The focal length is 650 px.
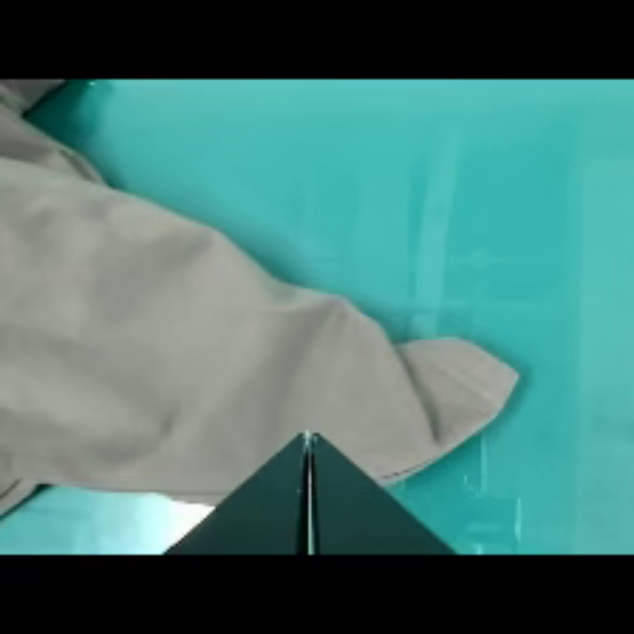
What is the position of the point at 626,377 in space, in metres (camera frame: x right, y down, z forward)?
(0.173, 0.013, 0.320)

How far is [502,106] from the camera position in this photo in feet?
1.16

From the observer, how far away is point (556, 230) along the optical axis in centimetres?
33.6

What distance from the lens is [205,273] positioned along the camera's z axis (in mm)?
358

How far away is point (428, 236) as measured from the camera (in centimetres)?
35.0

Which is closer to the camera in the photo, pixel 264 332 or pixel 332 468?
pixel 332 468

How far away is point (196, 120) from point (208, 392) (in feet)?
0.55

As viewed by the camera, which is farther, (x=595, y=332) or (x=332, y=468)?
(x=595, y=332)

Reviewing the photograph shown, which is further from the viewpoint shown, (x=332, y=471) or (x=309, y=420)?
(x=309, y=420)

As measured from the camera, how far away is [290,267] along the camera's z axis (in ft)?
1.20

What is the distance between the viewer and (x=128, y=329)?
1.199 ft

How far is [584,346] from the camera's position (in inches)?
12.85

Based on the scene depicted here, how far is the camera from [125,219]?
365 millimetres

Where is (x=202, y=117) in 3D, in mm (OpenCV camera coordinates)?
(-44, -142, 392)

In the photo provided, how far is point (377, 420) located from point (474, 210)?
12.4 cm

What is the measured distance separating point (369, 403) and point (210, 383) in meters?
0.09

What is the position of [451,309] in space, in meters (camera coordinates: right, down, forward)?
(0.093, -0.022, 0.343)

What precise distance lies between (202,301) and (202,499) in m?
0.11

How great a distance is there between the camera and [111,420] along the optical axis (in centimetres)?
35.6

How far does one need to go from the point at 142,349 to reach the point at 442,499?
0.18 meters

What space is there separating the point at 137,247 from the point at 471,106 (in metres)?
0.20
